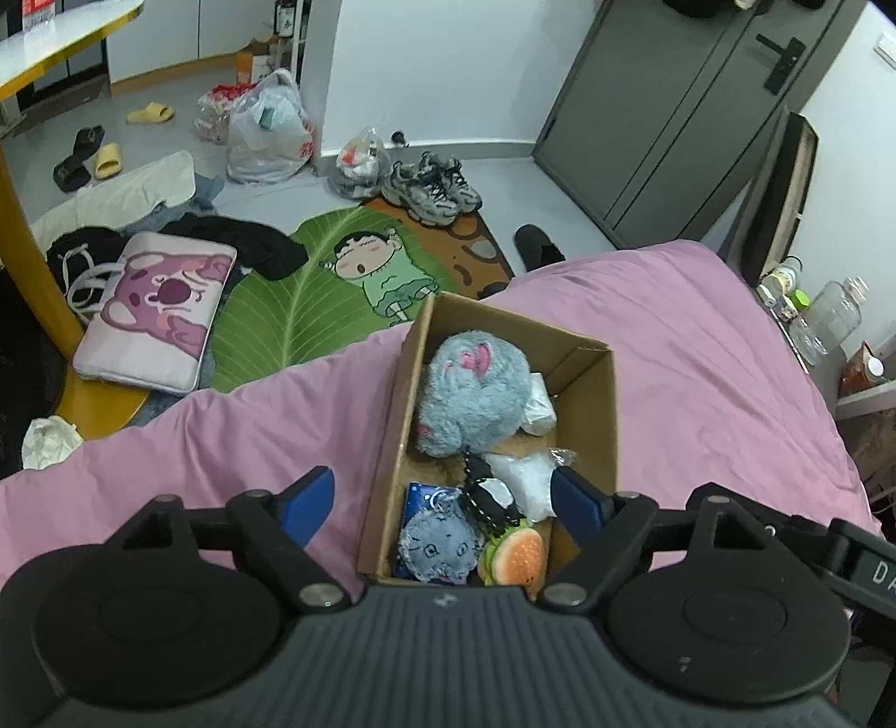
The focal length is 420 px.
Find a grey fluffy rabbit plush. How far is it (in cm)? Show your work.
Pixel: (477, 390)
Endpoints: (463, 450), (490, 333)
Span in pixels = sqrt((490 - 463)**2 + (450 - 333)**2) = 120 px
True span ~ 8.9 cm
Depth = focal length * true span / span in pixels = 420 * 8.9 / 120 = 31.1 cm
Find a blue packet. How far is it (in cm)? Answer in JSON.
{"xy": [421, 496], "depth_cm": 27.3}
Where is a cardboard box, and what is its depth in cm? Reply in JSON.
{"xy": [577, 365], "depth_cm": 33.5}
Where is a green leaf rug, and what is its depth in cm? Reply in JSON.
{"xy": [334, 302], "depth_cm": 92.3}
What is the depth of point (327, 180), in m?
1.136
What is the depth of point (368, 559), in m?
0.233
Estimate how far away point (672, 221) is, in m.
1.154
